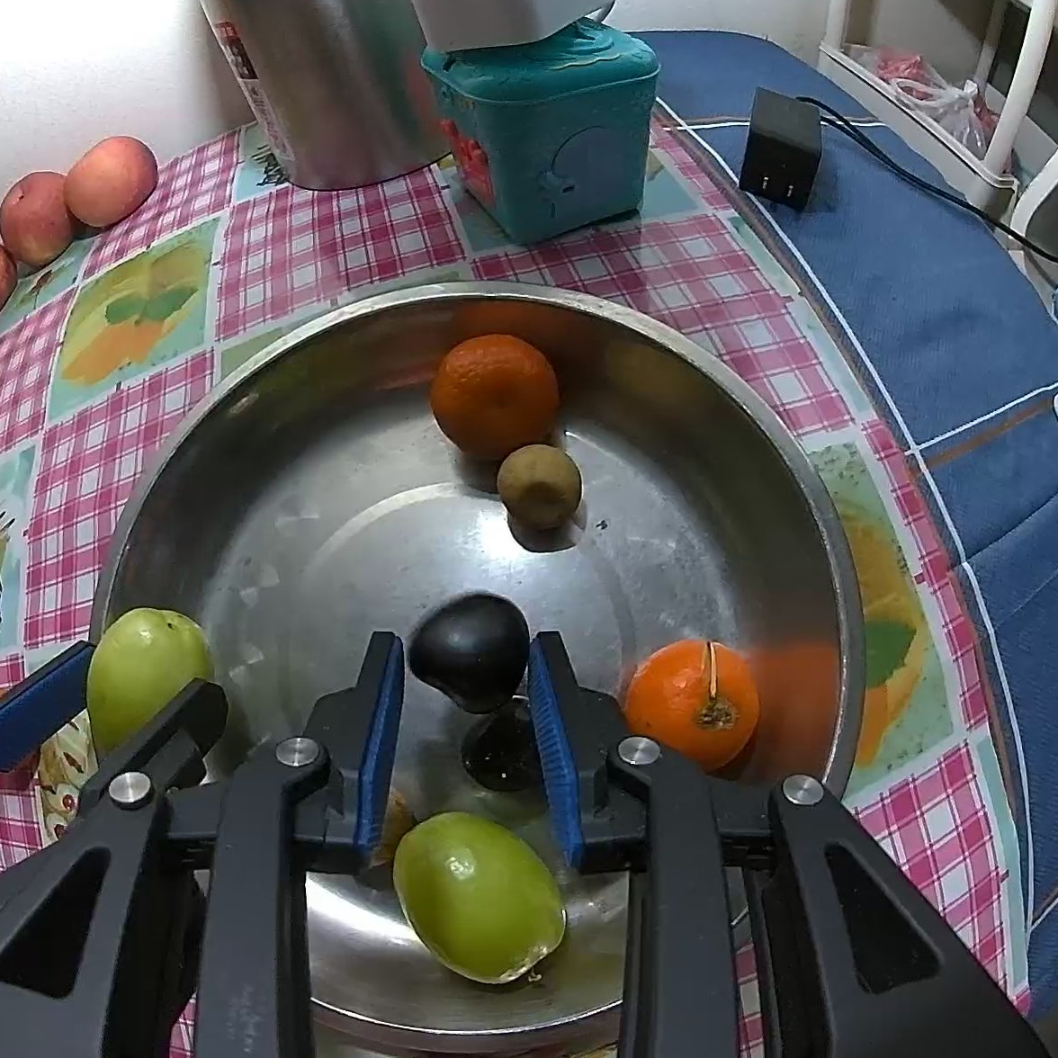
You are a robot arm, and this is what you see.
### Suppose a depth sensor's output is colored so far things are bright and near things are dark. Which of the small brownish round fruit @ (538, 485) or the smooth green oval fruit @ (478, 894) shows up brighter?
The small brownish round fruit

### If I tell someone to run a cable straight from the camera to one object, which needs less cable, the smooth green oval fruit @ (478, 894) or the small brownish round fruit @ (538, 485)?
The smooth green oval fruit

